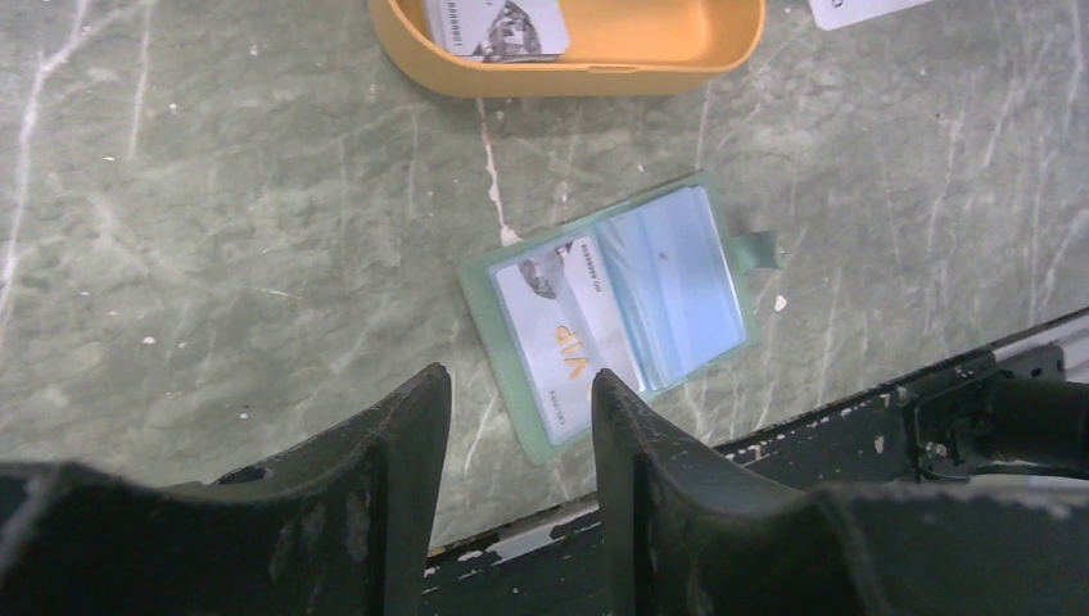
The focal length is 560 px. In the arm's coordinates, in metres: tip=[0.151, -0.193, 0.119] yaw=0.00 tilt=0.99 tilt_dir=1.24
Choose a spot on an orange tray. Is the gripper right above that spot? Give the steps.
Orange tray: at (651, 45)
Spot straight below the gripper: (419, 354)
Gap right in the image ≈ 0.118 m
Gap up in the image ≈ 0.163 m
Image right, in the arm's axes = (cos(yaw), sin(yaw)) = (cos(0.00), sin(0.00)) = (1.000, 0.000)
Image up, in the arm's axes = (-sin(yaw), cos(yaw)) = (0.000, 1.000)
Move = gap right · image right + gap up · image up = 0.118 · (1.000, 0.000) + 0.163 · (0.000, 1.000) = (0.118, 0.163) m
Target = tip + move = (0.151, -0.193) + (0.118, 0.163) = (0.269, -0.030) m
Length of the move = √(0.118² + 0.163²) = 0.201 m
Lined up (within 0.02 m)? 0.201 ≥ 0.02, so no
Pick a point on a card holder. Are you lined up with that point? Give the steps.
Card holder: at (614, 294)
Spot straight below the gripper: (419, 354)
Gap right in the image ≈ 0.096 m
Gap up in the image ≈ 0.030 m
Image right, in the arm's axes = (cos(yaw), sin(yaw)) = (cos(0.00), sin(0.00)) = (1.000, 0.000)
Image up, in the arm's axes = (-sin(yaw), cos(yaw)) = (0.000, 1.000)
Move = gap right · image right + gap up · image up = 0.096 · (1.000, 0.000) + 0.030 · (0.000, 1.000) = (0.096, 0.030) m
Target = tip + move = (0.151, -0.193) + (0.096, 0.030) = (0.247, -0.163) m
Length of the move = √(0.096² + 0.030²) = 0.101 m
Lined up (within 0.02 m)? 0.101 ≥ 0.02, so no
